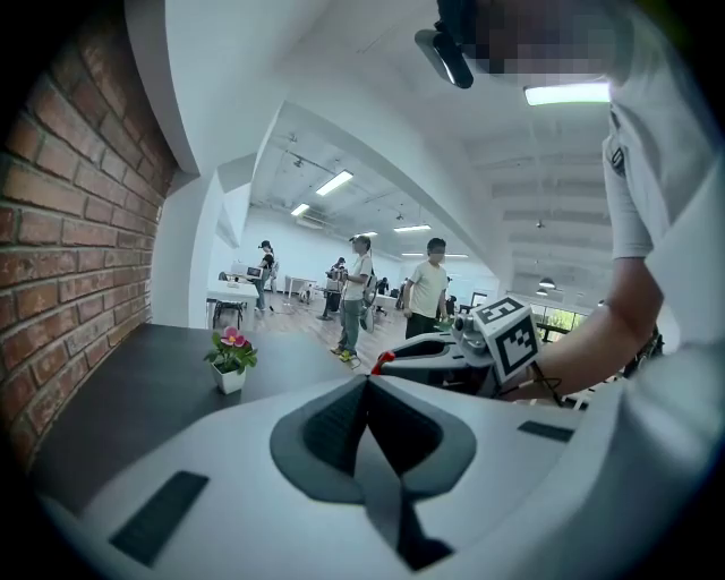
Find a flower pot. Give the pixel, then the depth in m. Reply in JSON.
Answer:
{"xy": [230, 364], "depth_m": 0.338}

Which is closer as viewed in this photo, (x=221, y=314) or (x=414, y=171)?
(x=414, y=171)

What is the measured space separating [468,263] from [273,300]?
20.191 ft

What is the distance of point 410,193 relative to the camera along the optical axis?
1712 mm

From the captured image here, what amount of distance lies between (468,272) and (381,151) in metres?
4.93

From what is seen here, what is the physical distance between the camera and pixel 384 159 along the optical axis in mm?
1241

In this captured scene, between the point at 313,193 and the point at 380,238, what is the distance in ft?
7.65

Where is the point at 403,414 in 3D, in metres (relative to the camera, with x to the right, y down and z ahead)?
(0.019, 0.060, 0.070)

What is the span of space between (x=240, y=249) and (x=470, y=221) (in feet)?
19.86

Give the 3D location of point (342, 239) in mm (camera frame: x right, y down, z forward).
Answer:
(-732, -1757, 5831)

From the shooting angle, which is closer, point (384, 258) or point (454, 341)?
point (454, 341)

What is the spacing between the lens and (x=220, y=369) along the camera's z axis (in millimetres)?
319

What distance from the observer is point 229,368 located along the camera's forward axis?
0.33m

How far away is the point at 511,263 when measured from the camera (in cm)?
506.3

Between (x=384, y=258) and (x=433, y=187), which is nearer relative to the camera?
(x=433, y=187)

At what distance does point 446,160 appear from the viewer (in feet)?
5.94

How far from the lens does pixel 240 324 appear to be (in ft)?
8.30

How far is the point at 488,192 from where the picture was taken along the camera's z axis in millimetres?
2842
